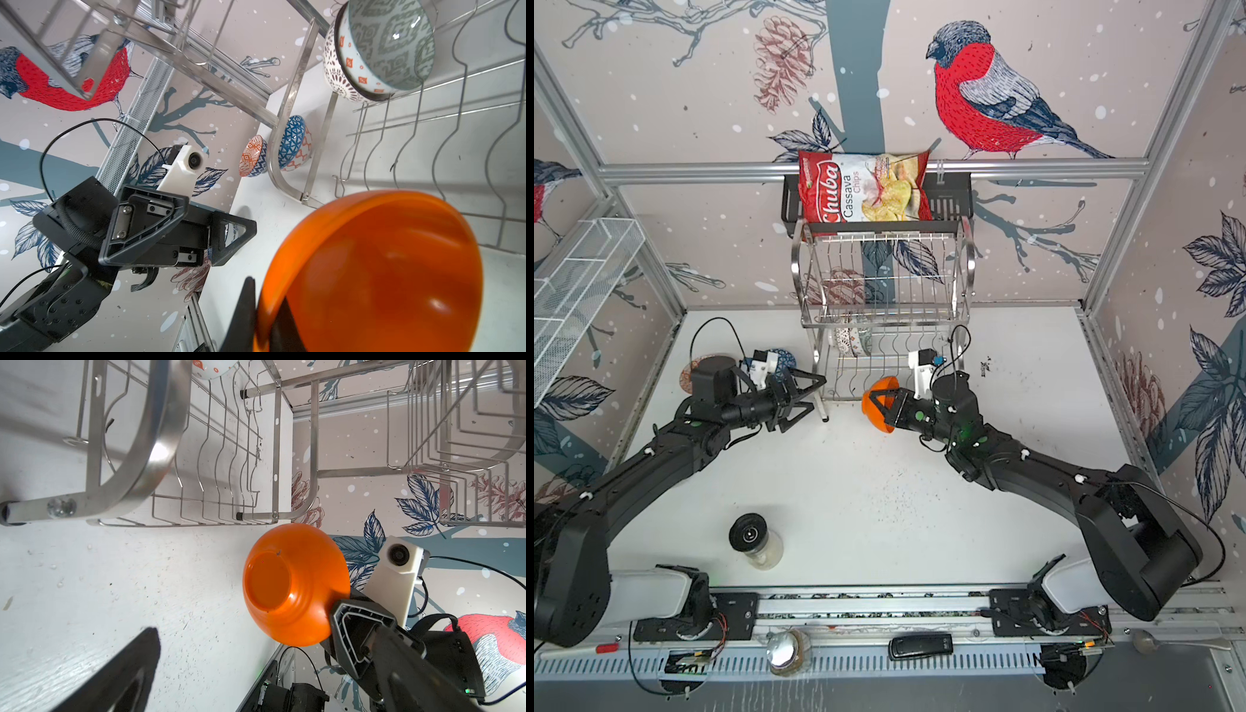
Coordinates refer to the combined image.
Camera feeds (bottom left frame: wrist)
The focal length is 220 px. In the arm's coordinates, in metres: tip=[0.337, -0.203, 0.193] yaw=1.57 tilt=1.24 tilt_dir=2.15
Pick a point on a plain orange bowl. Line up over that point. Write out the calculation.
Plain orange bowl: pixel (292, 587)
Spot straight below the gripper: (34, 594)
Offset right in the image ≈ 0.085 m
Offset up in the image ≈ 0.000 m
Image right, in the arm's axes = (cos(yaw), sin(yaw)) = (cos(1.57), sin(1.57)) = (0.001, 1.000)
Image up, in the arm's axes = (-sin(yaw), cos(yaw)) = (-1.000, 0.001)
Move = offset right · image right + offset up · image up = 0.085 · (0.001, 1.000) + 0.000 · (-1.000, 0.001) = (0.000, 0.085) m
Target = tip + move = (0.337, -0.203) + (0.000, 0.085) = (0.337, -0.118) m
Length of the move = √(0.000² + 0.085²) = 0.085 m
Lined up already (within 0.02 m)? 0.085 ≥ 0.02, so no
